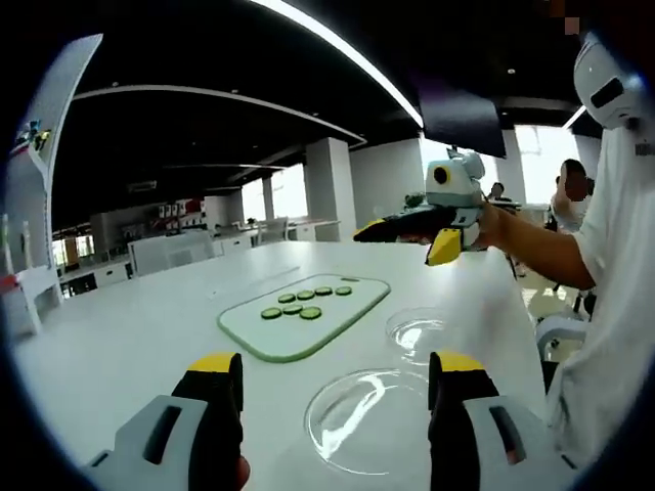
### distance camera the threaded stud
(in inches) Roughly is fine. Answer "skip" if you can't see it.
skip

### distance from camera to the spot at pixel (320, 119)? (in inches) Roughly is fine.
131 inches.

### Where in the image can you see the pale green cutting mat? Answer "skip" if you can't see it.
(307, 317)

